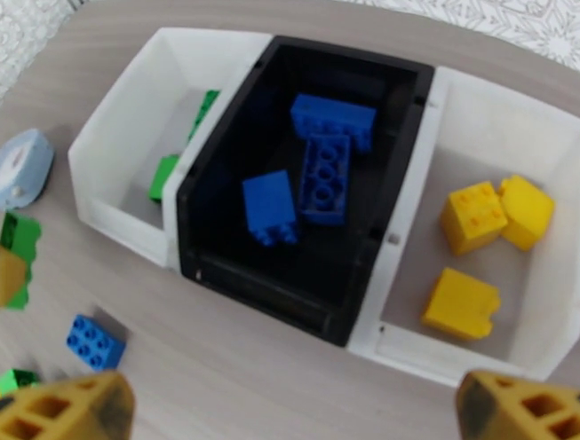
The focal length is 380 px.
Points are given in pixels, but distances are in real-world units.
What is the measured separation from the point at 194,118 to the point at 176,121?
19mm

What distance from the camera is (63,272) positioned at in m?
0.30

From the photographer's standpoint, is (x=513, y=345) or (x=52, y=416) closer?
(x=52, y=416)

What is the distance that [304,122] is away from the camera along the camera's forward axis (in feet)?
0.91

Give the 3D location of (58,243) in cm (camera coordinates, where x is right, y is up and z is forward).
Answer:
(-23.4, -2.4, 31.8)

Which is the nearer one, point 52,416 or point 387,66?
point 52,416

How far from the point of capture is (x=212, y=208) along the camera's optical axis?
0.780ft

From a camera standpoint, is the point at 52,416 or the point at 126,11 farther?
the point at 126,11

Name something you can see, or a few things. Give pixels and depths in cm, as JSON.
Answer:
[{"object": "black bin", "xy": [278, 290], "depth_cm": 21.3}]

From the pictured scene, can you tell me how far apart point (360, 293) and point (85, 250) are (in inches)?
10.15

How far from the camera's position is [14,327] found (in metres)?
0.29

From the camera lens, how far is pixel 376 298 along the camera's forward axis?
182 millimetres

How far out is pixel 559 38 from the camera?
28.4 cm

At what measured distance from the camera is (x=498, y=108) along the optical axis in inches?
8.09

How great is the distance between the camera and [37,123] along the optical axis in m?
0.41

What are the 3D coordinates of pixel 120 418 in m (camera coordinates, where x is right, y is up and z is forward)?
(-0.047, -0.055, 0.083)

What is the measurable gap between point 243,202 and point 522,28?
35.6 centimetres

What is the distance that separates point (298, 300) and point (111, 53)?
16.92 inches
